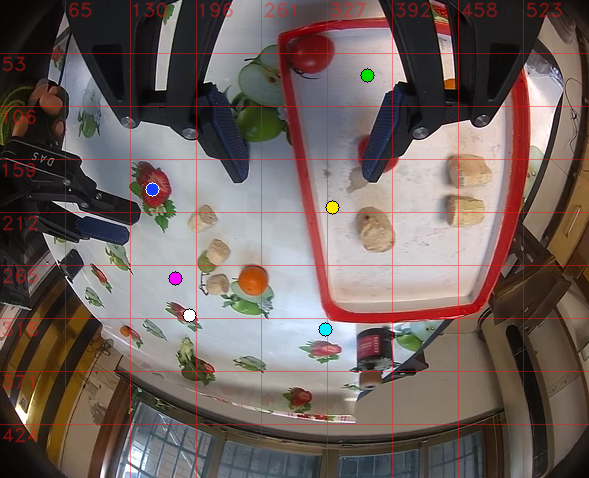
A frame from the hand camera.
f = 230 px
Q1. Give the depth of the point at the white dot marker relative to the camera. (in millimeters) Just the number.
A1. 368

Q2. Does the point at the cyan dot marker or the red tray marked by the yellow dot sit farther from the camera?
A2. point at the cyan dot marker

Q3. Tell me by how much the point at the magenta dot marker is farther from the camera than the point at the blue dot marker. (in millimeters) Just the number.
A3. 86

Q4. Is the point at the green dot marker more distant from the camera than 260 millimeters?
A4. nope

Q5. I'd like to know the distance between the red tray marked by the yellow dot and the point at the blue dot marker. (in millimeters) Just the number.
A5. 213

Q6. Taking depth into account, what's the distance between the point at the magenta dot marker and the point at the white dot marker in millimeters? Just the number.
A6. 100

